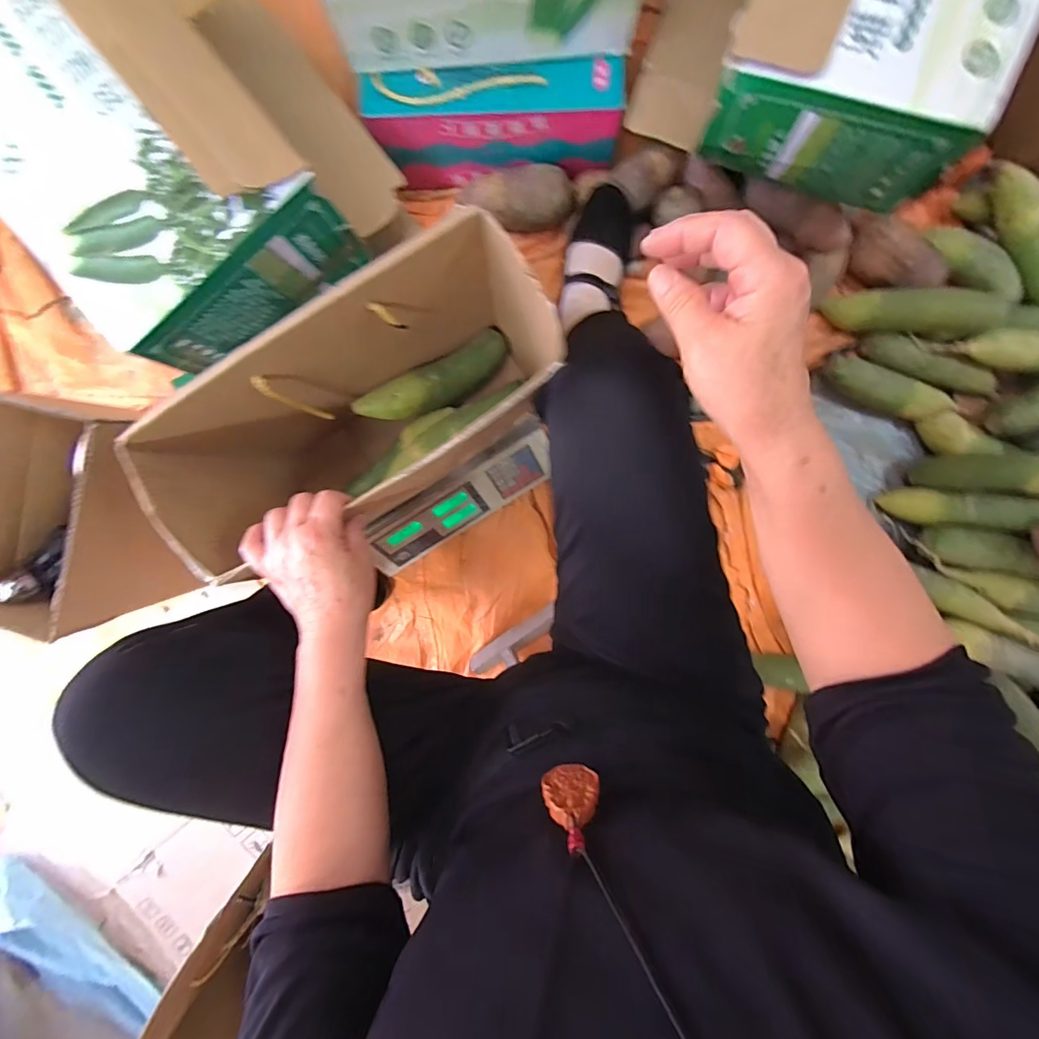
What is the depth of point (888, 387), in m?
0.643
